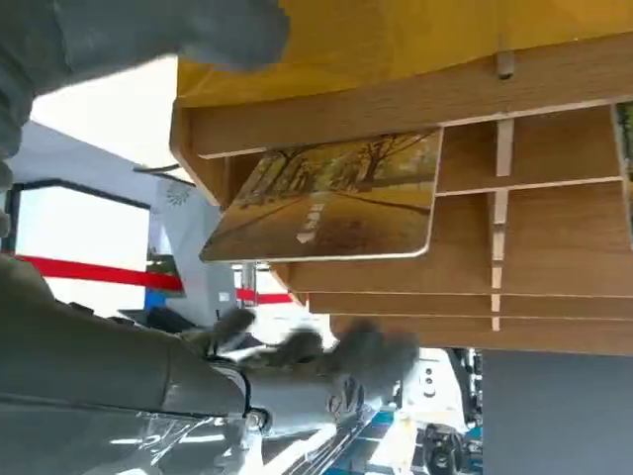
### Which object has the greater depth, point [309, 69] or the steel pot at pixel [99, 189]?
I can't spot any steel pot.

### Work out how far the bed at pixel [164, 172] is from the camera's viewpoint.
No bed in view, so I can't say.

